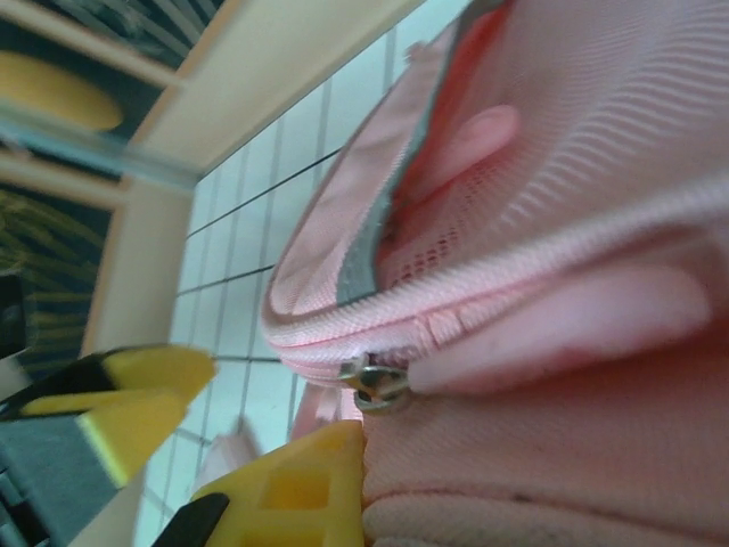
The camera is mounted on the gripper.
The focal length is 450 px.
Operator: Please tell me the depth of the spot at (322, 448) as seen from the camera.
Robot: 78 mm
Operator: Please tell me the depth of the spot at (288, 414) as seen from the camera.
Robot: 405 mm
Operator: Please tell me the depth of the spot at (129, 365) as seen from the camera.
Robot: 257 mm
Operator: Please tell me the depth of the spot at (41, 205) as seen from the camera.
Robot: 698 mm
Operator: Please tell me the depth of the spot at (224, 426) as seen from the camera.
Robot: 502 mm
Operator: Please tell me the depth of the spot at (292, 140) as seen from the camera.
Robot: 516 mm
